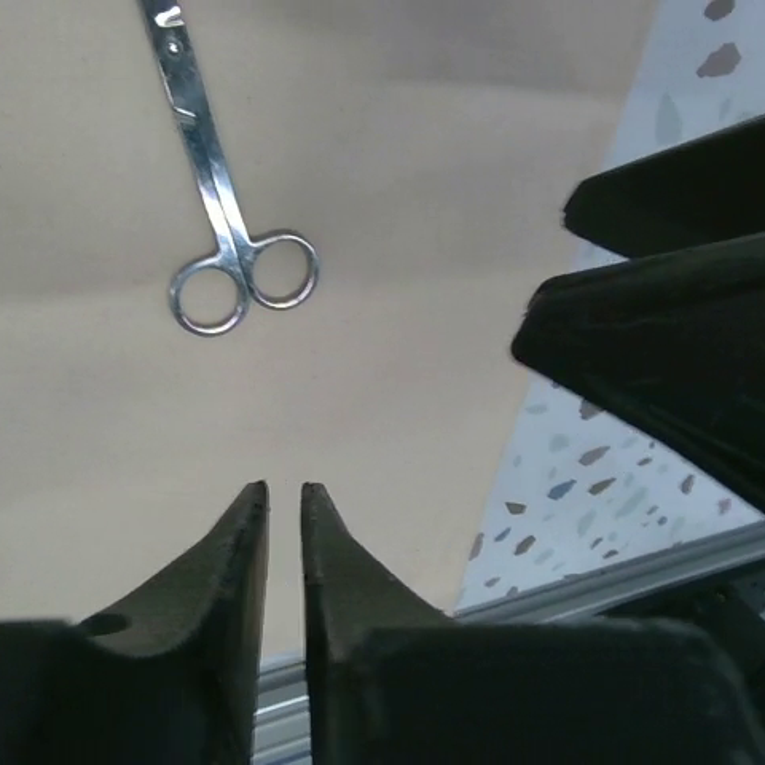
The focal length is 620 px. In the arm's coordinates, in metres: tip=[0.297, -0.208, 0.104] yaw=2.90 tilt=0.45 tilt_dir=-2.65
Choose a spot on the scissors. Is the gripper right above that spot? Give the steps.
Scissors: at (238, 254)
Where the gripper would land: (210, 333)
Offset right in the image ~ 0.011 m
Offset up in the image ~ 0.027 m
Image right, in the arm's axes = (cos(yaw), sin(yaw)) = (cos(2.90), sin(2.90)) = (-0.971, 0.239)
Image up, in the arm's axes = (-sin(yaw), cos(yaw)) = (-0.239, -0.971)
Move = offset right * image right + offset up * image up = 0.011 * (-0.971, 0.239) + 0.027 * (-0.239, -0.971) = (-0.017, -0.024) m
New position = tip + move = (0.297, -0.208) + (-0.017, -0.024) = (0.280, -0.232) m
Distance to move = sqrt((-0.017)**2 + (-0.024)**2) = 0.029 m
Lined up (within 0.02 m)? 0.029 >= 0.02, so no
